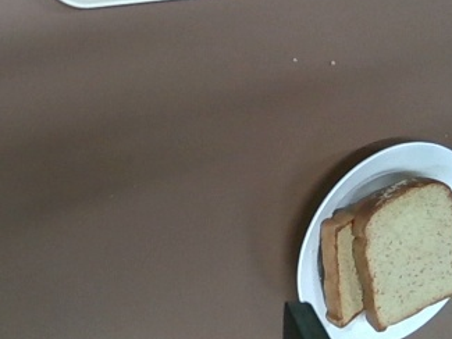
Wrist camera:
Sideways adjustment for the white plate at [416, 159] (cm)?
Right by 25.8 cm.
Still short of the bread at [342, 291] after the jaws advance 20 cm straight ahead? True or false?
True.
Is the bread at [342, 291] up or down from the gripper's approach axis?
Down.
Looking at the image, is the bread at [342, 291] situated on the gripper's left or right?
Right.
